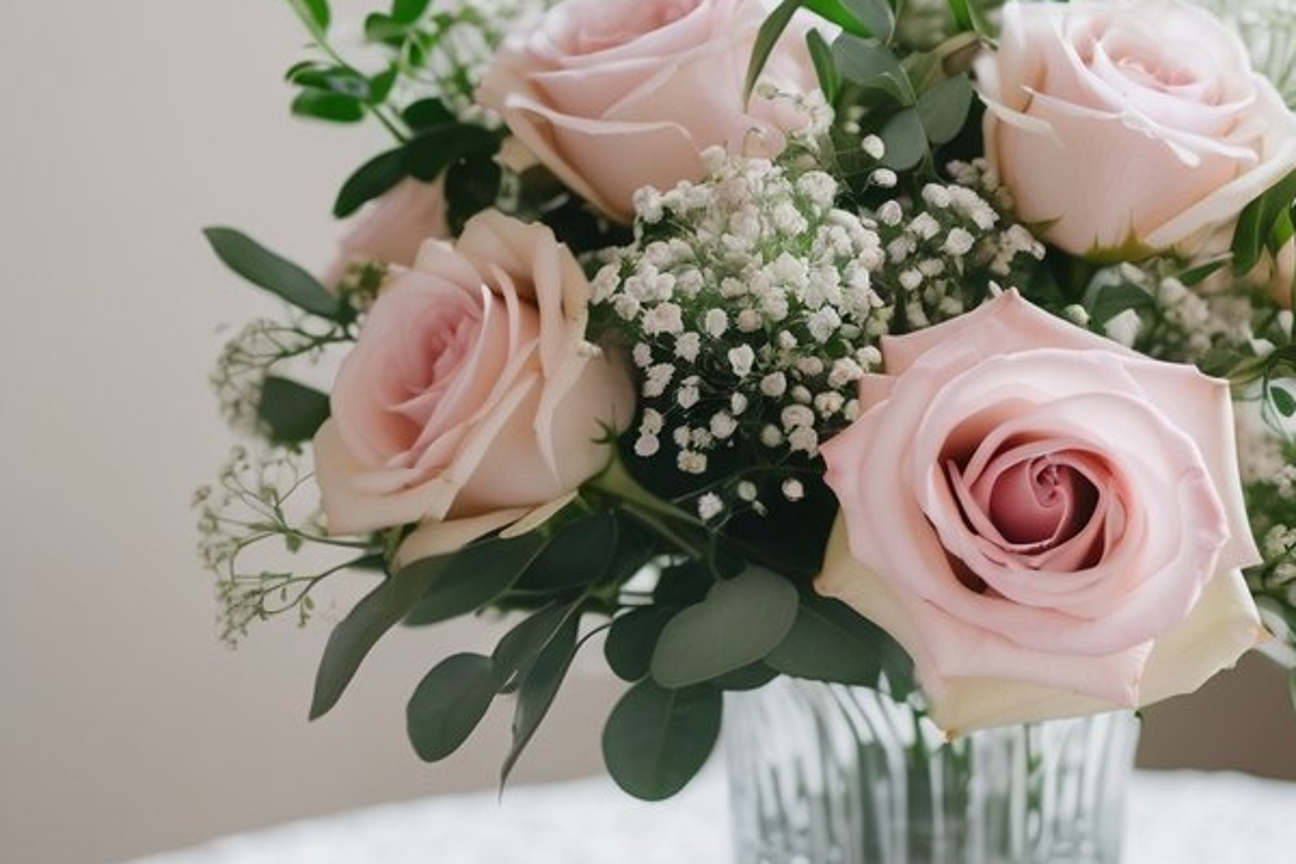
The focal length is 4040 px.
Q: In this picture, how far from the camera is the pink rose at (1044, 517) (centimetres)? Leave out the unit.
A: 75.5
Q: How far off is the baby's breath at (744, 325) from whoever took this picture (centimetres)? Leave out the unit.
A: 77.4
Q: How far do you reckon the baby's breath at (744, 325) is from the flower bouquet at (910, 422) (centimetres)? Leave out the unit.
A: 4.1
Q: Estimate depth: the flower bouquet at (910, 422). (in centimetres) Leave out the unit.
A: 75.6
